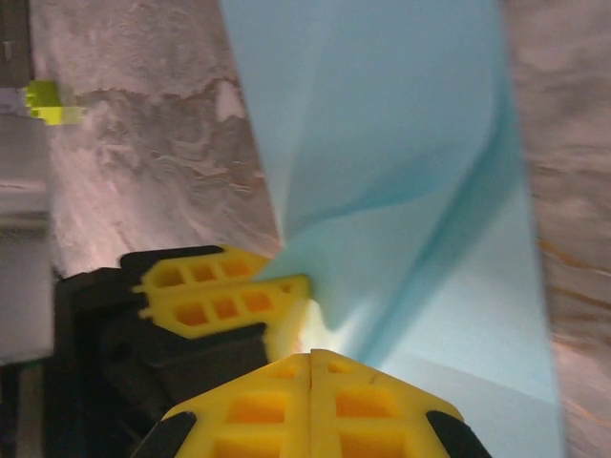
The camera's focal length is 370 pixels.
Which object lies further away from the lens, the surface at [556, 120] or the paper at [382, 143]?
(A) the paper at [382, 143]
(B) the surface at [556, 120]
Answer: (A) the paper at [382, 143]
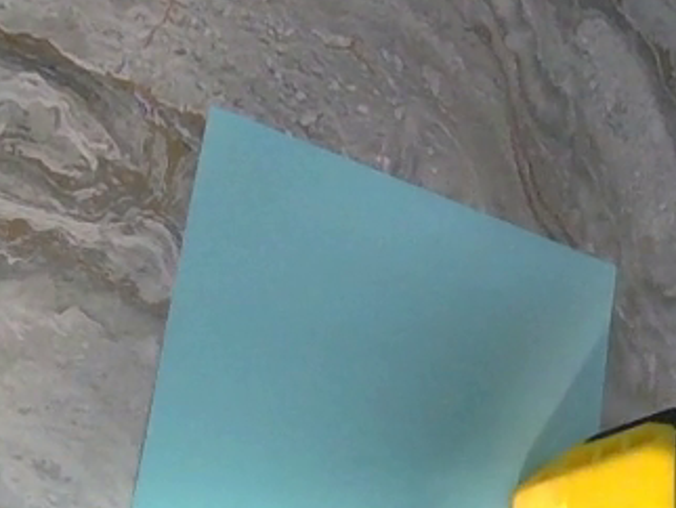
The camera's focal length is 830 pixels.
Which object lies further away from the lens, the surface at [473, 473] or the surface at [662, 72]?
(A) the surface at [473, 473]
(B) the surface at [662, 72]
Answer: (B) the surface at [662, 72]
